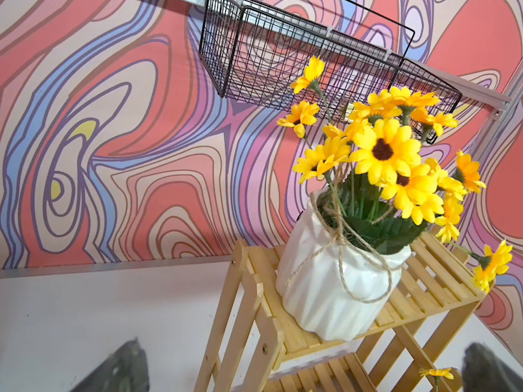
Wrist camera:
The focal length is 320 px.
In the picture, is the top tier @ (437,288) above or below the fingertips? above
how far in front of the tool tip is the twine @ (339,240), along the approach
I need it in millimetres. 109 mm
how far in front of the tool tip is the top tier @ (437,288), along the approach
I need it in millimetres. 196 mm
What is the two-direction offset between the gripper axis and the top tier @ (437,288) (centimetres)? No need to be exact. 15 cm to the right / 17 cm down
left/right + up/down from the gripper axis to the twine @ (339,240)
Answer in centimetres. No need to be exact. 3 cm to the right / 4 cm down
